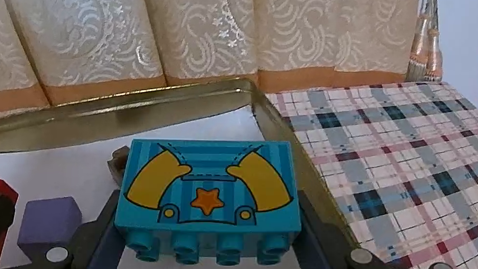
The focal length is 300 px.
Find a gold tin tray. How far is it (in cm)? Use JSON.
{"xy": [129, 113], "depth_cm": 25.6}
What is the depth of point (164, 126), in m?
0.265
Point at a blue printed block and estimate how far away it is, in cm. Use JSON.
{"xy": [223, 201], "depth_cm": 9.7}
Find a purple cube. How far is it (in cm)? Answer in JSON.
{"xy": [50, 223], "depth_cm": 16.4}
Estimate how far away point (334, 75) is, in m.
0.317
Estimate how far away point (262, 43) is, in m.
0.292
